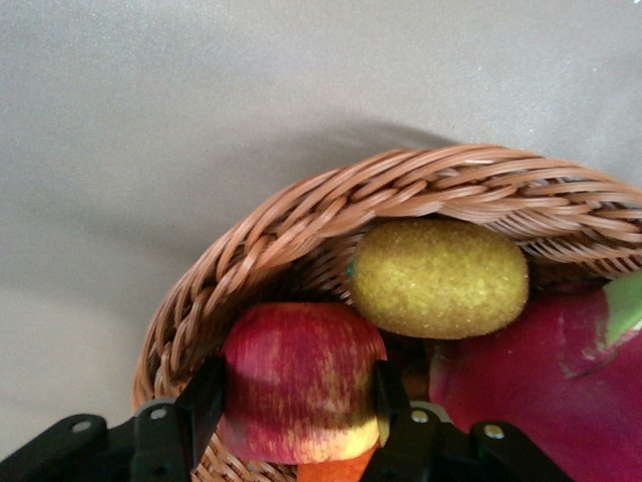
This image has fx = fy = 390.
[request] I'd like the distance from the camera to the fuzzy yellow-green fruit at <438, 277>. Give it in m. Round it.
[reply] Approximately 0.13 m.
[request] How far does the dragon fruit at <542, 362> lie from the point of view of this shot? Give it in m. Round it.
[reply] Approximately 0.13 m.
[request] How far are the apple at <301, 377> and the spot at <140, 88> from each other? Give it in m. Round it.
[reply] Approximately 0.14 m.
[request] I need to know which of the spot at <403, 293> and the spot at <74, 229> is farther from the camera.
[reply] The spot at <74, 229>.
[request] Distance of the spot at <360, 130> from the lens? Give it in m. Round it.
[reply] Approximately 0.18 m.
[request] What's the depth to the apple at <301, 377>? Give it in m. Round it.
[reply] Approximately 0.14 m.
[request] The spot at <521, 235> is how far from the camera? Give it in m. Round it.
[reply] Approximately 0.16 m.
